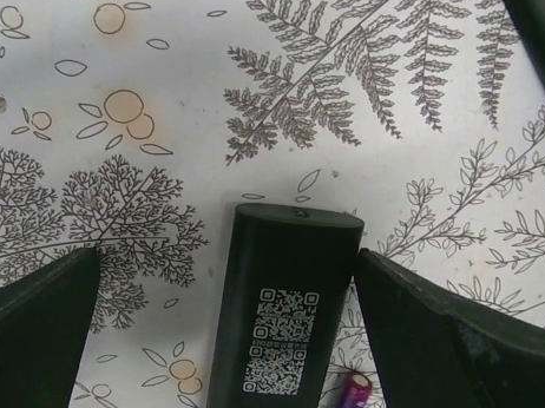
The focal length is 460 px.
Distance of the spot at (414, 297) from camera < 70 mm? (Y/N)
N
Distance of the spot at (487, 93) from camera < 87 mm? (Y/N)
N
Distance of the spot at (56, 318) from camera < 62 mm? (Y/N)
N
